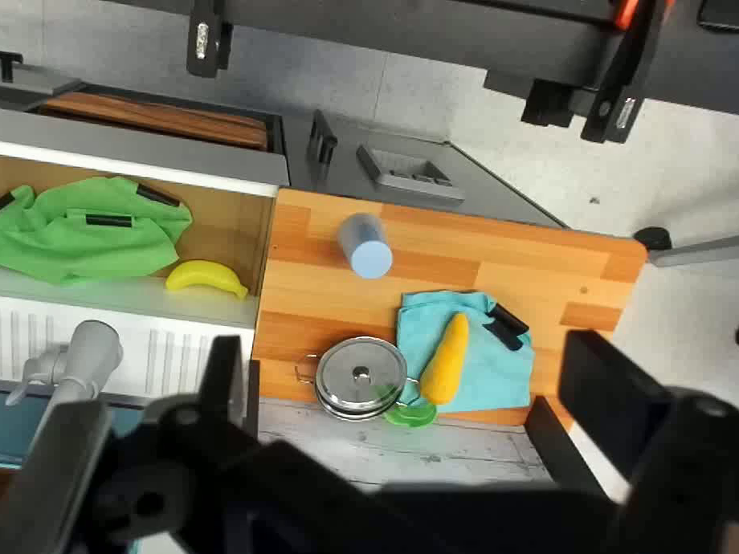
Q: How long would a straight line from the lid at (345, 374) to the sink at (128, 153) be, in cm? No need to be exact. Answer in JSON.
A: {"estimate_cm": 33}
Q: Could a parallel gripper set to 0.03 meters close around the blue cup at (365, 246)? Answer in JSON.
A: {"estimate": false}
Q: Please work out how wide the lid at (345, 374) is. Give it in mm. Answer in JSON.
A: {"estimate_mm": 101}
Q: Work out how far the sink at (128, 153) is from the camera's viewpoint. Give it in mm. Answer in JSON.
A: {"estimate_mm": 617}
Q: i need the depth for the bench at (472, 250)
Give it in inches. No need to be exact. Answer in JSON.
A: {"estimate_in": 24}
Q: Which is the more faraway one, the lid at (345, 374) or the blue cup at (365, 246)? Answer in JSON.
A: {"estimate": "lid"}
